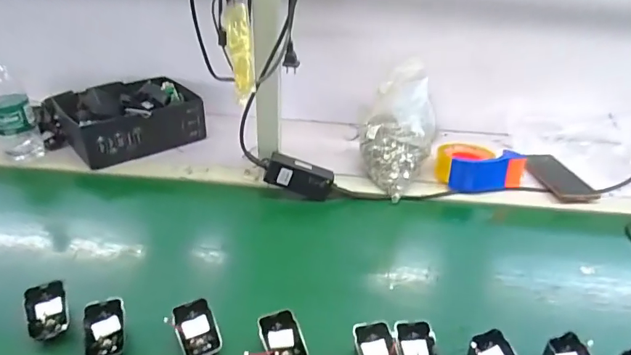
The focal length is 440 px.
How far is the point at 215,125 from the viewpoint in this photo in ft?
3.163

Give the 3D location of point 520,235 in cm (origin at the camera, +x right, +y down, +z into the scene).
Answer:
(34.4, 9.8, 73.9)

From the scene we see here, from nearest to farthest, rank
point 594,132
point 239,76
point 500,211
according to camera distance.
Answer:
point 239,76 < point 500,211 < point 594,132

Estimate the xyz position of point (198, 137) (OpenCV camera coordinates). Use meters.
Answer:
(-0.248, -0.084, 0.930)

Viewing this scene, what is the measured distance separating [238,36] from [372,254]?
63.1cm

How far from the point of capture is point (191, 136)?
0.917 meters

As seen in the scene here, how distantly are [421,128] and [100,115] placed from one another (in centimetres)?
60.8

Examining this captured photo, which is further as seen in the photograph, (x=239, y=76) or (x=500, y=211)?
(x=500, y=211)

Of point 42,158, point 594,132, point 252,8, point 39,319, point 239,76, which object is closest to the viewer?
point 239,76

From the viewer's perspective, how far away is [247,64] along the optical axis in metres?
0.312

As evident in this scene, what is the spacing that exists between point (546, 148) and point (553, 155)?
0.073ft

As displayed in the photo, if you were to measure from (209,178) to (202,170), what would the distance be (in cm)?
3.3

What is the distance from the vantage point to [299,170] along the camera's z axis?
2.425 ft

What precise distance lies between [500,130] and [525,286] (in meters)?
0.470

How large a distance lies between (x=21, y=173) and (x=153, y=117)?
0.295m

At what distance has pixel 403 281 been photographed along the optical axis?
0.621 metres

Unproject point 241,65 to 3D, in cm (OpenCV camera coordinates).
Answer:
(-5.2, -7.9, 30.9)

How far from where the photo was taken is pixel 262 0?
0.660 meters

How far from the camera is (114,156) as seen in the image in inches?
32.44

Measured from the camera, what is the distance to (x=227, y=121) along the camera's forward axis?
0.966 meters

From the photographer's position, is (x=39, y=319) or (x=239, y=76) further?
(x=39, y=319)

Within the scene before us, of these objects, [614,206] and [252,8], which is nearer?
[252,8]

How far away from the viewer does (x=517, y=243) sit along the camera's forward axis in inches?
28.65
